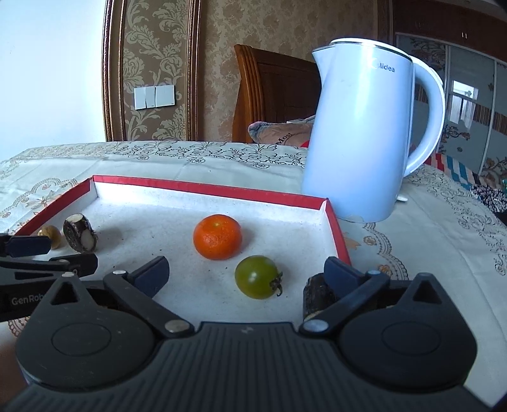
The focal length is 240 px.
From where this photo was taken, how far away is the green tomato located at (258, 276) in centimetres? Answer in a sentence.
The green tomato located at (258, 276) lies at roughly 16.1cm from the camera.
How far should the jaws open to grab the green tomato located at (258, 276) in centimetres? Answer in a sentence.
A grasp on the green tomato located at (258, 276) requires a jaw opening of about 3.1cm.
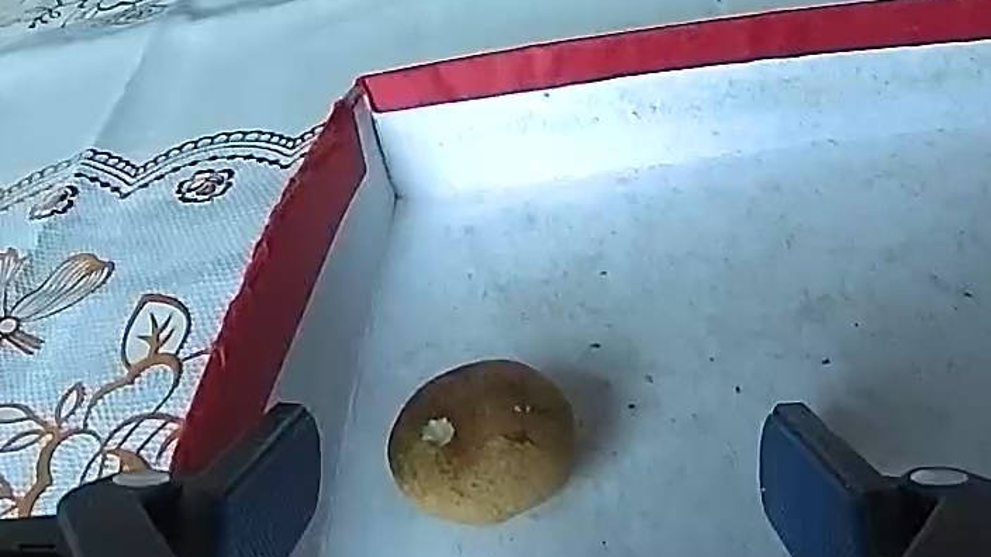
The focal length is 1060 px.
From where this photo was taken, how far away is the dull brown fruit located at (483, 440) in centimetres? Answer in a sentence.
The dull brown fruit located at (483, 440) lies at roughly 16.4cm from the camera.
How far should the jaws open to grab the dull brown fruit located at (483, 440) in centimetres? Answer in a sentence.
A grasp on the dull brown fruit located at (483, 440) requires a jaw opening of about 3.1cm.
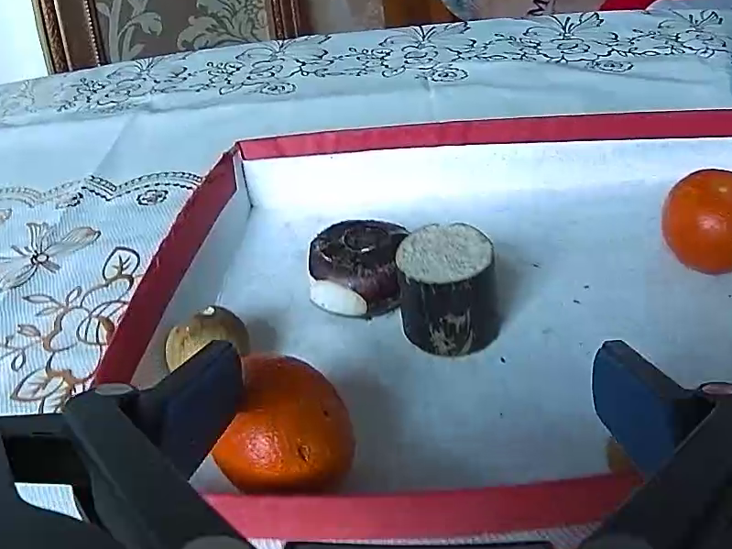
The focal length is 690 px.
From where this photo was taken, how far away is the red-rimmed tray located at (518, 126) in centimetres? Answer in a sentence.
The red-rimmed tray located at (518, 126) lies at roughly 31.5cm from the camera.
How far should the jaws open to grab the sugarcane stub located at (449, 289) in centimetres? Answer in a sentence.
A grasp on the sugarcane stub located at (449, 289) requires a jaw opening of about 3.0cm.
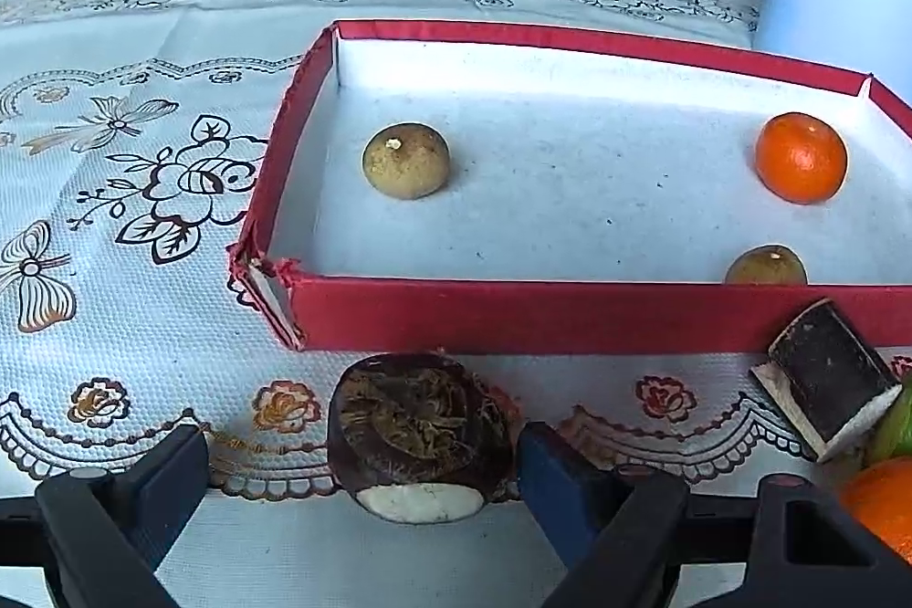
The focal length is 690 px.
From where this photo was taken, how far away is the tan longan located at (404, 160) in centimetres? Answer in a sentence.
The tan longan located at (404, 160) lies at roughly 23.7cm from the camera.
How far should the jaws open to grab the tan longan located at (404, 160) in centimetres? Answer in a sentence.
A grasp on the tan longan located at (404, 160) requires a jaw opening of about 3.1cm.
